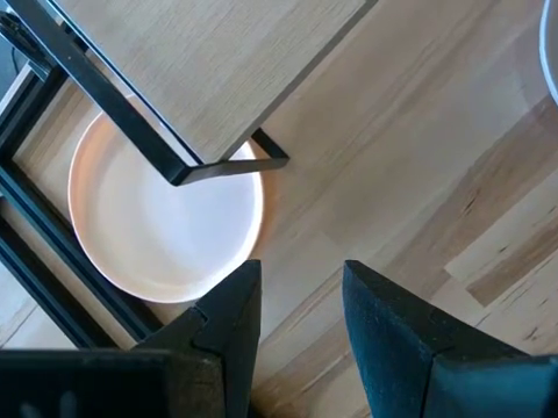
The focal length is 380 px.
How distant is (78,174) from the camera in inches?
13.72

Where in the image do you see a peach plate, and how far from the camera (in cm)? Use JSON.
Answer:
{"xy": [159, 209], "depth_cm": 34.8}

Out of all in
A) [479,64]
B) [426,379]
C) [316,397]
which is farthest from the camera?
[316,397]

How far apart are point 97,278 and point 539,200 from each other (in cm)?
38.1

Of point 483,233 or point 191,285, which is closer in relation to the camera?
point 483,233

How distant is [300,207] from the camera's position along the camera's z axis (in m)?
0.32

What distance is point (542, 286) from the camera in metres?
0.29

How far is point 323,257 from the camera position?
1.048 feet

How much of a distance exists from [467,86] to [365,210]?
12.1 centimetres

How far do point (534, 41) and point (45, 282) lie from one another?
1.535 ft

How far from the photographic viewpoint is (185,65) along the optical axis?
7.08 inches

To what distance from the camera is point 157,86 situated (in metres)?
0.18

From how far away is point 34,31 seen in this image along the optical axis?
0.16 m

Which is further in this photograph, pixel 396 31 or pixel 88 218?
pixel 88 218

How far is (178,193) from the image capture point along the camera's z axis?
0.34 metres

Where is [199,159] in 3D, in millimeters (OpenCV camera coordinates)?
(-39, -24, 181)

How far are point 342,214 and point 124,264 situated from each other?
0.21m

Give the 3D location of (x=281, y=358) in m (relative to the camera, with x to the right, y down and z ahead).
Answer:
(0.002, 0.133, 0.334)
